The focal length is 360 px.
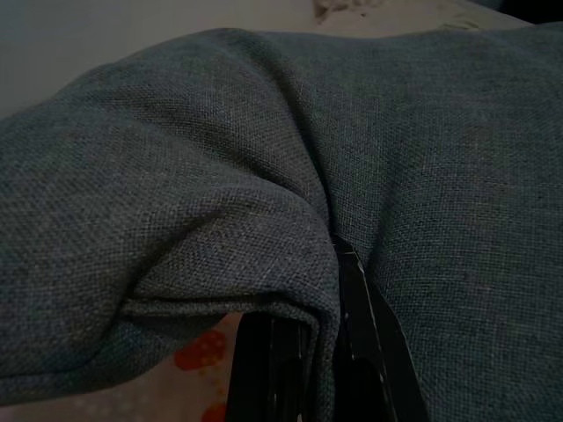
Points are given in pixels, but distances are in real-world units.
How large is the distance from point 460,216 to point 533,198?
0.021 m

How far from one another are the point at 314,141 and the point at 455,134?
1.60 inches

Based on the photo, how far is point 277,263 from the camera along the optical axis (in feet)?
0.211

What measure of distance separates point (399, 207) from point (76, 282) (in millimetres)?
77

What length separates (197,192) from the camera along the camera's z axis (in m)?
0.063

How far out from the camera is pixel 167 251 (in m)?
0.062

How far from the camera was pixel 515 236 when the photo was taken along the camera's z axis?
86 mm

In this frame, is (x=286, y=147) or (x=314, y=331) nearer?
(x=314, y=331)

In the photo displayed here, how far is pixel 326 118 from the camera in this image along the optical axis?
0.110 meters

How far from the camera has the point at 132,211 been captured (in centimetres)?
5.9

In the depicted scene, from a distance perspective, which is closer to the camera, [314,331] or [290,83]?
[314,331]

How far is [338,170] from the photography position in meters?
0.105

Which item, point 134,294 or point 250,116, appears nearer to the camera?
point 134,294

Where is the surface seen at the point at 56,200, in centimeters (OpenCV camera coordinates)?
(-3.9, -0.2, 6.0)

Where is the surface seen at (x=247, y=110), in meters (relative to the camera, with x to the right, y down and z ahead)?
(-0.010, -0.026, 0.095)

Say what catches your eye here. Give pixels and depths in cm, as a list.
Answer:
- grey cloth (221, 221): 6.4 cm

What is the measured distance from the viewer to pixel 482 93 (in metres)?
0.116
